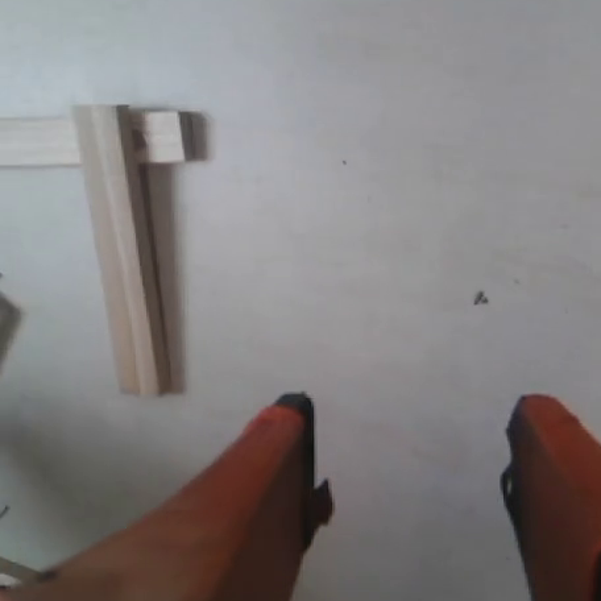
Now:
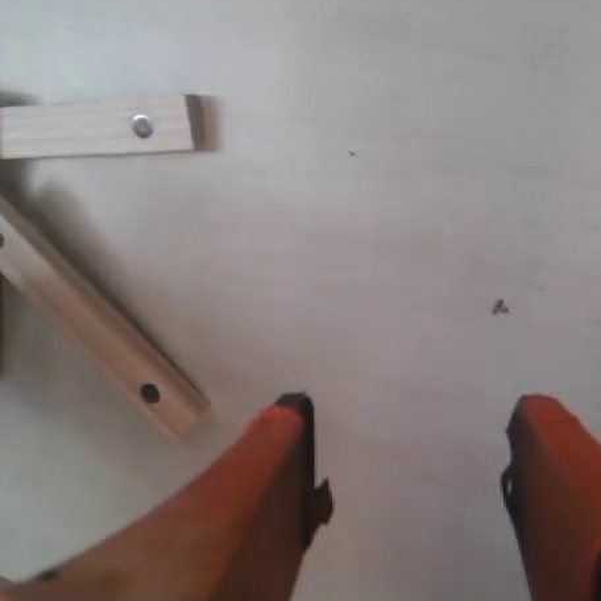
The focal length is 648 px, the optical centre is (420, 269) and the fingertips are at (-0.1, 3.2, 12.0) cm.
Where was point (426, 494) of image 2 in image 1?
[417, 476]
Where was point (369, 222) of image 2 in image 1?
[357, 224]
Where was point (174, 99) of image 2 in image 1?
[168, 116]
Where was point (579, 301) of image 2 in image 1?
[552, 292]
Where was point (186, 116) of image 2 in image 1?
[179, 131]
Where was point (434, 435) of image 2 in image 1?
[423, 421]
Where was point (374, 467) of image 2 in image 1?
[367, 452]
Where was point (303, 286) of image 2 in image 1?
[294, 284]
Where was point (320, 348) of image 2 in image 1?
[310, 342]
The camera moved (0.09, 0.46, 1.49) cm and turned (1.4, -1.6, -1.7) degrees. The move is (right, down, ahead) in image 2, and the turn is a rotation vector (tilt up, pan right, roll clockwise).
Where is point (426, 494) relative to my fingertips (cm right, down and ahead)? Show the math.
Match in image 1: (417, 476)
Lens distortion: small
With the camera's turn undone = (417, 476) rotated by (-1.4, 1.6, 1.7) degrees = (429, 494)
Shift in x = 429 − 426 = 3 px, too small to triangulate
Estimated depth ≈ 21.5 cm
Right of the camera = (x − centre x) × depth / focal length = (426 − 420) × 21.5 / 648 = 0.2 cm
Down from the camera = (y − centre y) × depth / focal length = (494 − 269) × 21.5 / 648 = 7.5 cm
From the fingertips = (right, down, depth) − fingertips = (0.2, 7.5, 21.5) − (-0.1, 3.2, 12.0) = (0.3, 4.3, 9.5) cm
Is that point where the fingertips would close? no
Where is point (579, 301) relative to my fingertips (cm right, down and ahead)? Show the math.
Match in image 1: (552, 292)
Lens distortion: small, but there's too little parallax to triangulate reliably
Estimated depth ≈ 19.0 cm
Right of the camera = (x − centre x) × depth / focal length = (579 − 420) × 19.0 / 648 = 4.7 cm
Down from the camera = (y − centre y) × depth / focal length = (301 − 269) × 19.0 / 648 = 0.9 cm
From the fingertips = (right, down, depth) − fingertips = (4.7, 0.9, 19.0) − (-0.1, 3.2, 12.0) = (4.8, -2.3, 7.0) cm
Is that point where the fingertips would close? no
